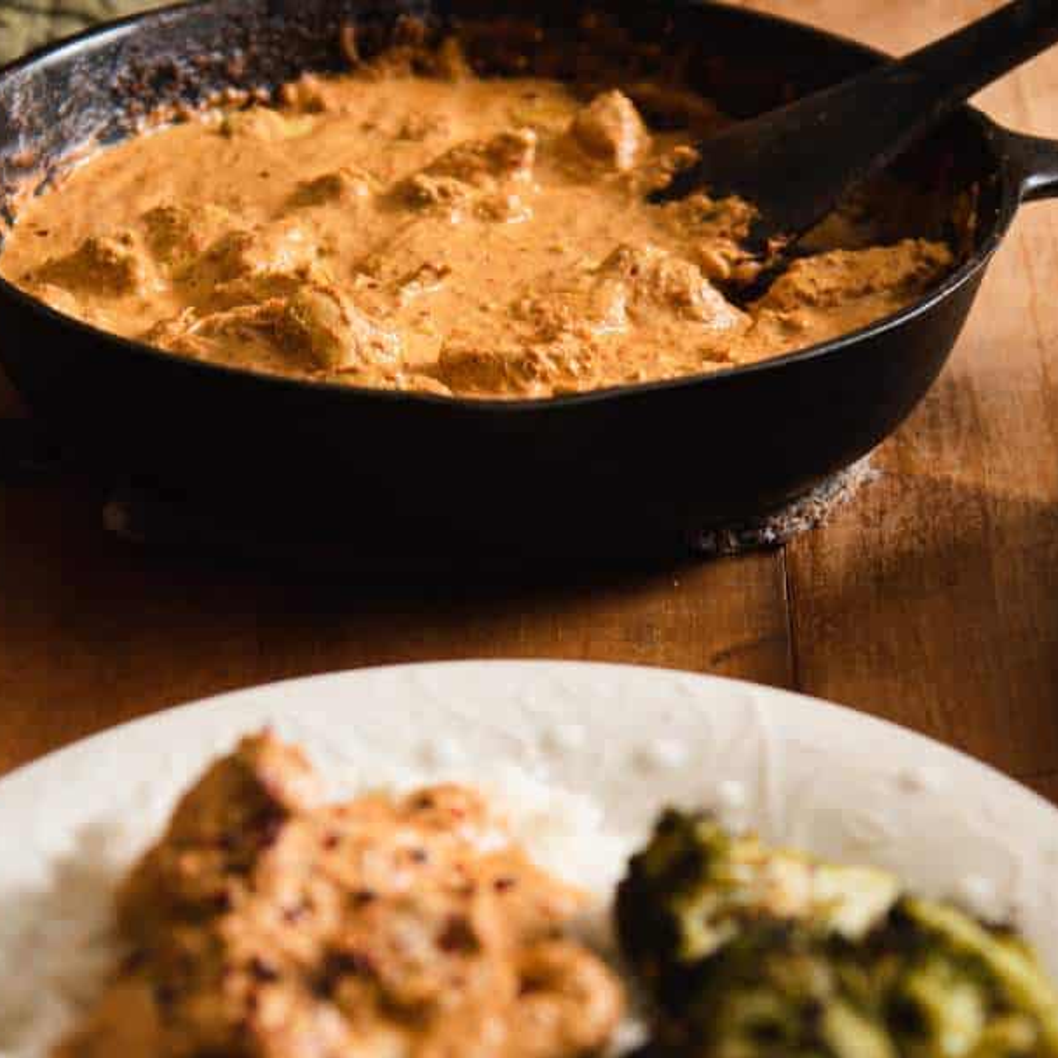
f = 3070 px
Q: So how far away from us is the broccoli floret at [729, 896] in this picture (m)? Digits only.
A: 0.597
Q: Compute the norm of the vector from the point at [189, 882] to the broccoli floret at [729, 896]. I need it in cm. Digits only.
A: 10.4
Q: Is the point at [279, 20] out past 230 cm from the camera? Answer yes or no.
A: no
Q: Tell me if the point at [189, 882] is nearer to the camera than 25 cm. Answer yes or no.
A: no
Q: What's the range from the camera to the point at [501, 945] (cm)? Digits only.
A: 58.3
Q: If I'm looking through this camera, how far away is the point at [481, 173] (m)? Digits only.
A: 0.871
